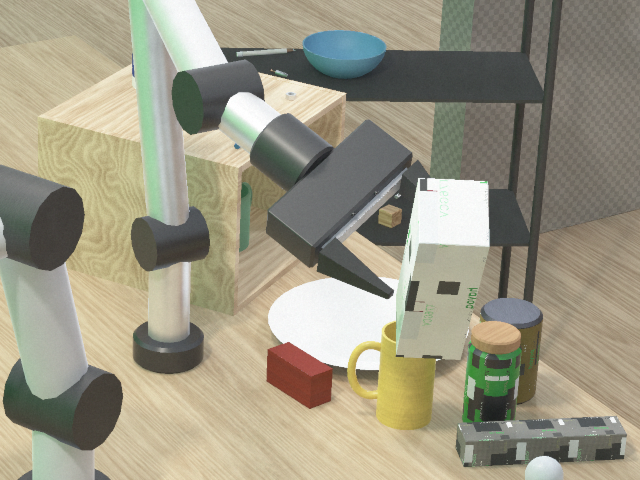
**Question:** which one closer to camera, the surface at (526, 94) or the mug @ (397, 383)?
**Answer:** mug @ (397, 383)

**Question:** What's the straight distance from the jar @ (492, 373) over to the mug @ (397, 383), in meters? Just the number.
**Answer:** 0.11

**Question:** depth from camera for the box @ (540, 440)
(in meters) Just the number.
**Answer:** 2.47

**Question:** Find the depth of the surface at (165, 145). (in meters) Just the number.
**Answer:** 2.54

**Question:** How far back from the lens is the jar @ (492, 373), in meters? Just the number.
**Answer:** 2.49

**Question:** Compute the depth of the surface at (573, 429) in camera coordinates. (in meters) Just the number.
**Answer:** 2.49

